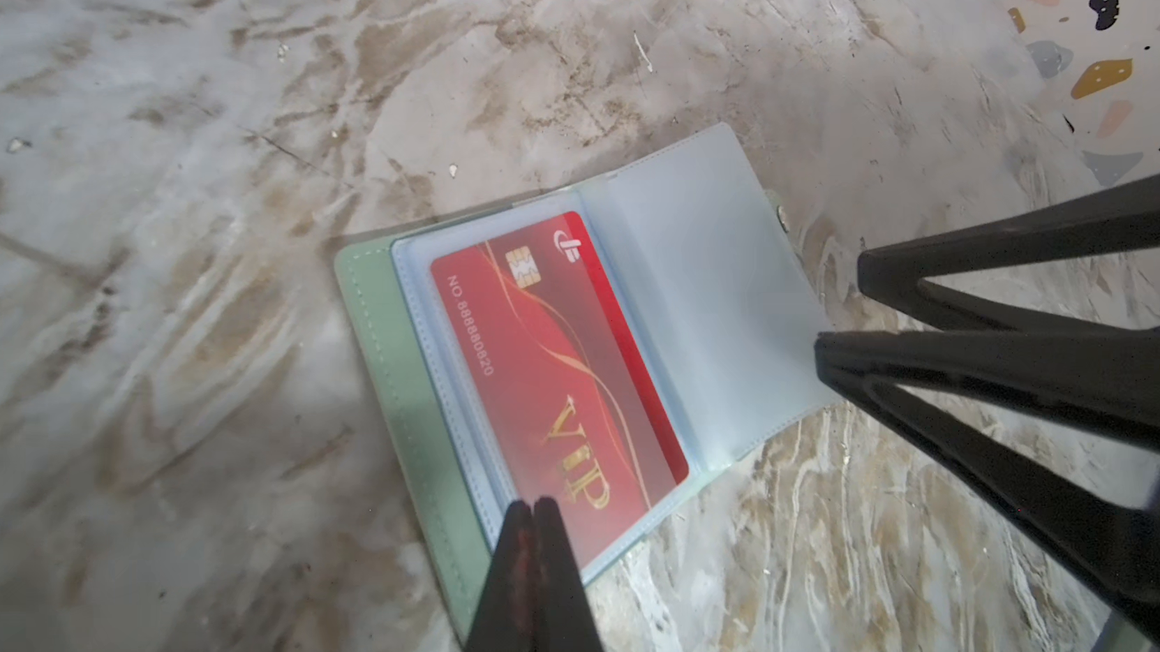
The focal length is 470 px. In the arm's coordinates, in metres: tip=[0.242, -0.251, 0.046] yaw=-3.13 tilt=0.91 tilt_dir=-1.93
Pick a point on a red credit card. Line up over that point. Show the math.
Red credit card: at (583, 431)
Spot straight below the gripper: (474, 520)
Gap right in the picture: about 0.029 m
Gap up in the picture: about 0.020 m
Picture right, in the arm's axes = (cos(yaw), sin(yaw)) = (cos(-3.13), sin(-3.13)) = (-1.000, -0.012)
Picture up, in the arm's axes = (-sin(yaw), cos(yaw)) = (0.012, -1.000)
Move = gap right * picture right + gap up * picture up = 0.029 * (-1.000, -0.012) + 0.020 * (0.012, -1.000) = (-0.029, -0.020) m
Goal = tip + move = (0.242, -0.251) + (-0.029, -0.020) = (0.213, -0.271) m
Length of the move = sqrt((-0.029)^2 + (-0.020)^2) = 0.035 m
Lined up already (within 0.02 m)? 0.035 >= 0.02, so no
